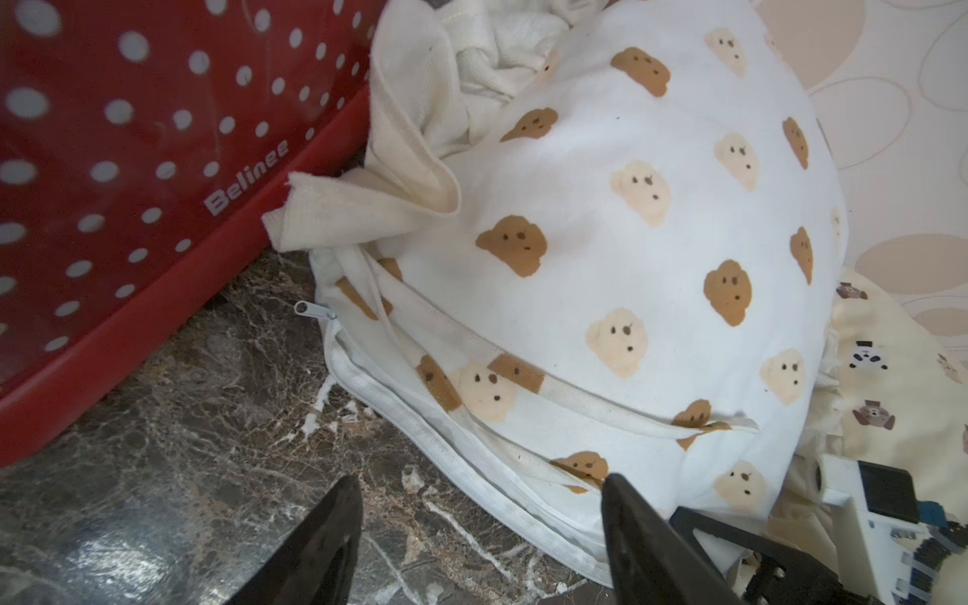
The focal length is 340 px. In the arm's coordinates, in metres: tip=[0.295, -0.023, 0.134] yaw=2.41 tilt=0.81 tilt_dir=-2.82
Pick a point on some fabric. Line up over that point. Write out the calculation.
Fabric: at (580, 299)
Spot straight below the gripper: (384, 433)
Error right in the picture ≈ 0.072 m
Error up in the picture ≈ 0.066 m
Picture right, in the arm's axes = (cos(yaw), sin(yaw)) = (cos(2.41), sin(2.41)) = (-0.744, 0.668)
Picture up, in the arm's axes = (-sin(yaw), cos(yaw)) = (-0.668, -0.744)
Move = error right × picture right + error up × picture up = 0.072 × (-0.744, 0.668) + 0.066 × (-0.668, -0.744) = (-0.098, -0.001) m
Target = tip + move = (0.295, -0.023) + (-0.098, -0.001) = (0.197, -0.024) m
Length of the move = √((-0.098)² + (-0.001)²) = 0.098 m
Lined up before moving (within 0.02 m)? 0.098 ≥ 0.02, so no
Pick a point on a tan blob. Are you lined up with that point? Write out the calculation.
Tan blob: at (727, 288)
Spot straight below the gripper: (384, 433)
Error right in the picture ≈ 0.168 m
Error up in the picture ≈ 0.077 m
Picture right, in the arm's axes = (cos(yaw), sin(yaw)) = (cos(2.41), sin(2.41)) = (-0.744, 0.668)
Picture up, in the arm's axes = (-sin(yaw), cos(yaw)) = (-0.668, -0.744)
Move = error right × picture right + error up × picture up = 0.168 × (-0.744, 0.668) + 0.077 × (-0.668, -0.744) = (-0.176, 0.055) m
Target = tip + move = (0.295, -0.023) + (-0.176, 0.055) = (0.119, 0.032) m
Length of the move = √((-0.176)² + 0.055²) = 0.184 m
Lined up (within 0.02 m)? 0.184 ≥ 0.02, so no
